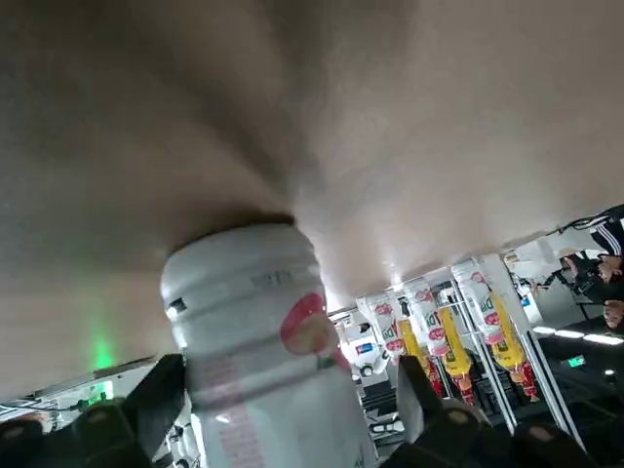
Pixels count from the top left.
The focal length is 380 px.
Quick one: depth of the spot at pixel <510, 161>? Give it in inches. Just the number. 6.7
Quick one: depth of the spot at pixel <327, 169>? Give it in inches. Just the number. 4.5
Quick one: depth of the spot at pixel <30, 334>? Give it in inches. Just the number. 8.2
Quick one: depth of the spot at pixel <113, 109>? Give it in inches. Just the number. 2.5
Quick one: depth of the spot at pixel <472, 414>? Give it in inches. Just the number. 3.8
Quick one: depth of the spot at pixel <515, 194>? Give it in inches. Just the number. 9.9
